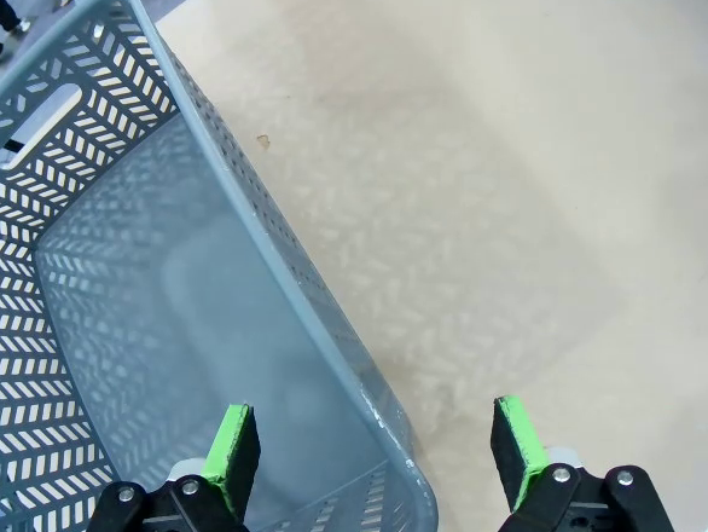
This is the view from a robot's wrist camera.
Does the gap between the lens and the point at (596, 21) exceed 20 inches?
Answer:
nope
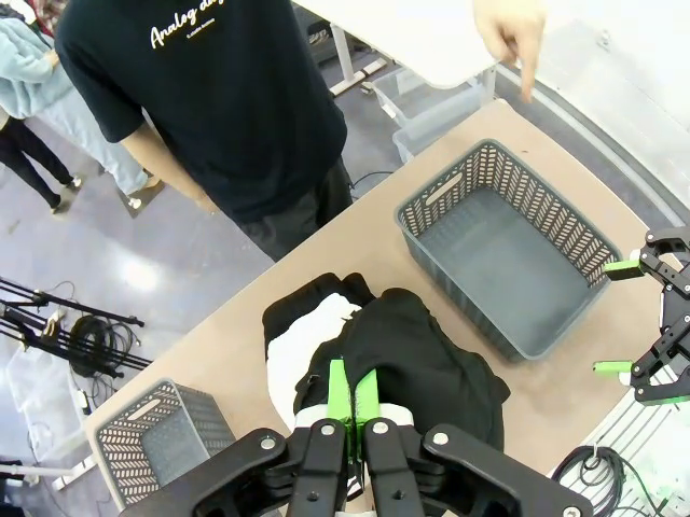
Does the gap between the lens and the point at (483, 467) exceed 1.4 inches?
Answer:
yep
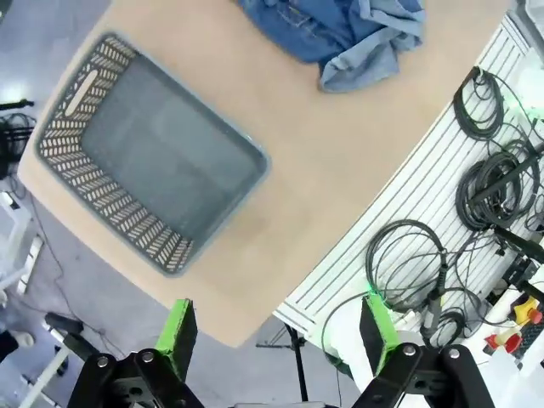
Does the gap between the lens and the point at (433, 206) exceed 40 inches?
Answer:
nope
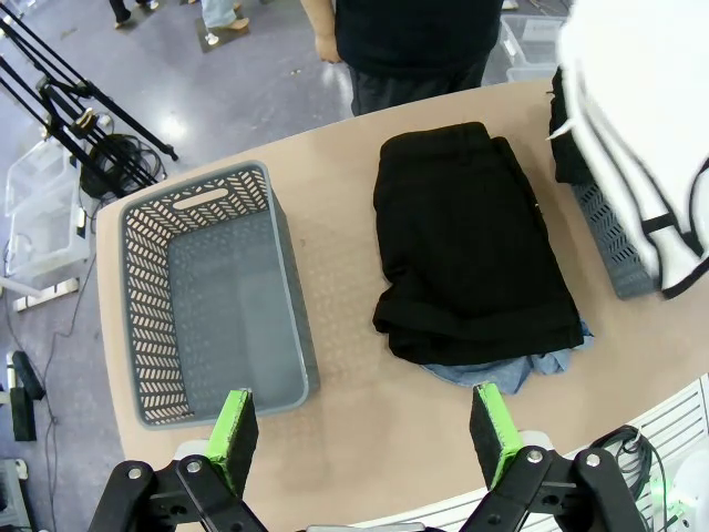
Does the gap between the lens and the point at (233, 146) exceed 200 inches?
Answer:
nope
